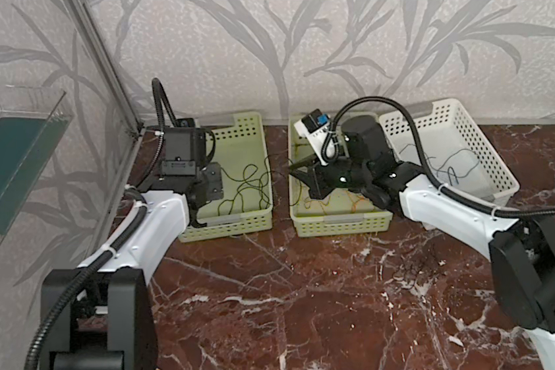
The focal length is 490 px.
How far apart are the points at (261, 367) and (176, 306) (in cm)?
20.6
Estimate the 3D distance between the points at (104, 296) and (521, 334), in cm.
71.7
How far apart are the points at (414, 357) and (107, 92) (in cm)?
90.4
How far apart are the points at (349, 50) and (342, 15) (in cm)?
9.8
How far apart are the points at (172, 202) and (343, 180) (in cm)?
30.1
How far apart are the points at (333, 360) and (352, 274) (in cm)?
17.2
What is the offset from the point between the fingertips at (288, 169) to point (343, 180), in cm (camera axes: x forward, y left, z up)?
-9.4, -10.6, -1.7
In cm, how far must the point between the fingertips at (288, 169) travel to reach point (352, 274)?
24.7
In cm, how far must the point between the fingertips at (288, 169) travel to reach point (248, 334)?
31.1
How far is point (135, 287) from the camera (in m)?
0.468
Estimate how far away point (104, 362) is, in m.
0.465
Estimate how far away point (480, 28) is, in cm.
108.0
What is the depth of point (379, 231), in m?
1.028
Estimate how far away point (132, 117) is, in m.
1.233
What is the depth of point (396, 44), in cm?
110.9
